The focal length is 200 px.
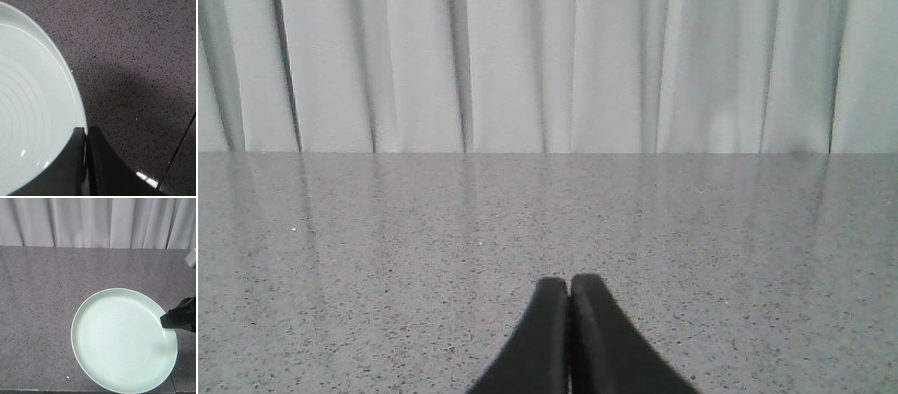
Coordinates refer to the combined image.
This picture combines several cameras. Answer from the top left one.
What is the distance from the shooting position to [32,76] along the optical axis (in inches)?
5.51

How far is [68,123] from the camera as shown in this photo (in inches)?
5.24

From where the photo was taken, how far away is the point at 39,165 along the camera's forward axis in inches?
5.52

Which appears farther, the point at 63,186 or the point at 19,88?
the point at 19,88

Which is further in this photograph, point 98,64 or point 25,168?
point 98,64

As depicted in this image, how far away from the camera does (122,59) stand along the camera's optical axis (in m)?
0.312

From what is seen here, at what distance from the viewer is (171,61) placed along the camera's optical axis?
28.6 cm

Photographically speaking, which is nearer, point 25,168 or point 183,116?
point 25,168

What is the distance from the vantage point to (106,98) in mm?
306

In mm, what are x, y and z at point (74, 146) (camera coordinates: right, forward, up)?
(-11, 91, -22)

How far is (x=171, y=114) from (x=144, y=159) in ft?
0.225

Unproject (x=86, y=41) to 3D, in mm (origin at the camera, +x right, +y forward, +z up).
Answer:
(-20, 344, 98)

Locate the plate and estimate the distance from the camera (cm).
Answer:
(6, 115), 14.7 cm

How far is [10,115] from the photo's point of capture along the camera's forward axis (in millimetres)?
146

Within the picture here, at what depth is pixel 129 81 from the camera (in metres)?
0.300

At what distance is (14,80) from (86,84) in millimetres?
184

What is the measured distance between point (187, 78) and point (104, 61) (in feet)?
0.400

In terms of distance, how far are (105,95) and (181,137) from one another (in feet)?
0.381
